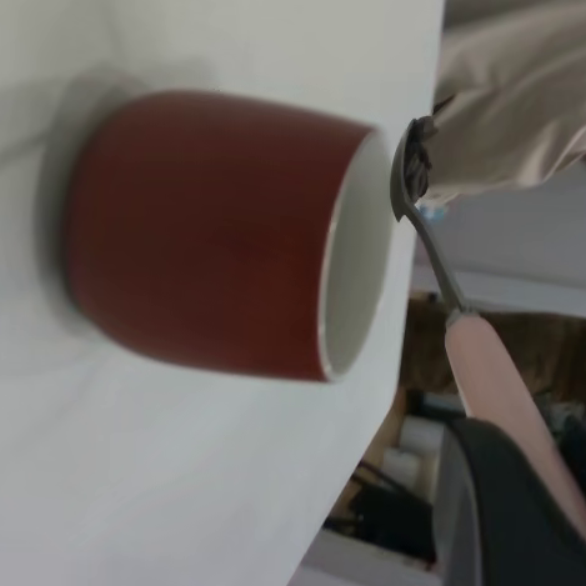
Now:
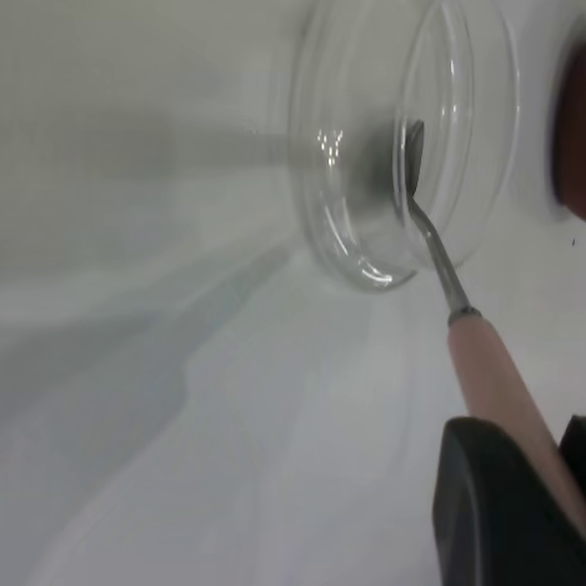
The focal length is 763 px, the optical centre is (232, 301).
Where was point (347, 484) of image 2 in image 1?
out of view
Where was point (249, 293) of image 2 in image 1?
out of view
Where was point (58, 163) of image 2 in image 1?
out of view
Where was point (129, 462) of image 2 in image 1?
out of view
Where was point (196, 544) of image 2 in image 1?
out of view
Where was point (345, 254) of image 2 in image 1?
out of view
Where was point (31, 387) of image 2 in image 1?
out of view
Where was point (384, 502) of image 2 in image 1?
out of view
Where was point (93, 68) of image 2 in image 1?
out of view
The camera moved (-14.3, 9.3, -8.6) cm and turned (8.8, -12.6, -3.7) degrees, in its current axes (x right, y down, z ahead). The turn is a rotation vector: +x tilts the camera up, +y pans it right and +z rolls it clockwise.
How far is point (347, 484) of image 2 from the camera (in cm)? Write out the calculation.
In image 1: out of view, so can't triangulate
Depth by eye ≈ 24.6 cm
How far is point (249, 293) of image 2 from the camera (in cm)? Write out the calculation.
In image 1: out of view, so can't triangulate
Depth by eye ≈ 18.7 cm
